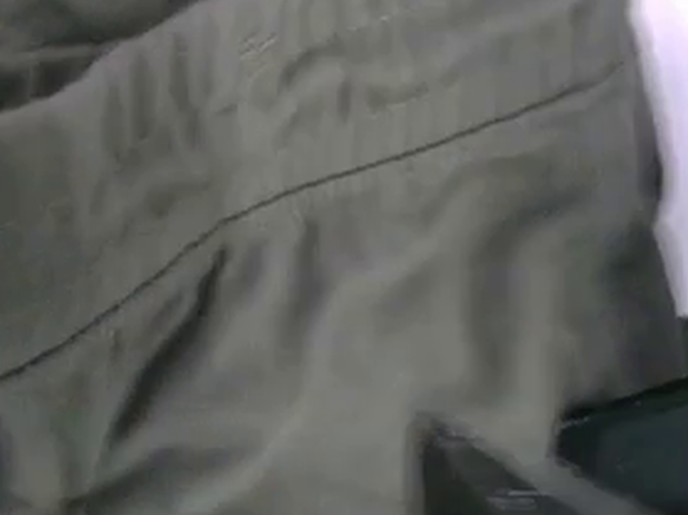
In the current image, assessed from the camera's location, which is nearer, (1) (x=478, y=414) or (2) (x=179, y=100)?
(2) (x=179, y=100)

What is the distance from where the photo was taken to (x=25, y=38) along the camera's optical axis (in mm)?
189

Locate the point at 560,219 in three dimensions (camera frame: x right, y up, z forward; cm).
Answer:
(5.1, 0.9, 24.4)

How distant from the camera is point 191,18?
184 millimetres

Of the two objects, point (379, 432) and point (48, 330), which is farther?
point (379, 432)

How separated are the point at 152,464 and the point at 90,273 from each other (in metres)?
0.046

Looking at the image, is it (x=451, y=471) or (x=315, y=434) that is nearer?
(x=451, y=471)

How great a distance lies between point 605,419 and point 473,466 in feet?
0.370

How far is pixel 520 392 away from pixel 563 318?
2.2cm

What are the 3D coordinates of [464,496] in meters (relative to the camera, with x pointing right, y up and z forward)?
(0.014, -0.028, 0.117)

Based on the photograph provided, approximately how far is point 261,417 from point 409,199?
0.059 m

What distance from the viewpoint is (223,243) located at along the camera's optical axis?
0.660ft

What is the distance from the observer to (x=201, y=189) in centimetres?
19.3

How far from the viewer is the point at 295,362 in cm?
21.3

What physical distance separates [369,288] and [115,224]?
0.213ft

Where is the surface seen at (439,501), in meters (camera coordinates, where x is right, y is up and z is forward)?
(0.012, -0.032, 0.131)

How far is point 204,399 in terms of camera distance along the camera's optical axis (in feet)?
0.667

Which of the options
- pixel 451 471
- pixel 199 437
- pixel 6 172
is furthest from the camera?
pixel 199 437

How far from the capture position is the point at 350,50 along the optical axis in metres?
0.205

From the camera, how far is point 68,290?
0.576ft

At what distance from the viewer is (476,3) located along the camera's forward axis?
0.218 m

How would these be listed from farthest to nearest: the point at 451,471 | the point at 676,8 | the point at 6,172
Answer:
the point at 676,8, the point at 6,172, the point at 451,471

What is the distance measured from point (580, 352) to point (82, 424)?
0.405 feet
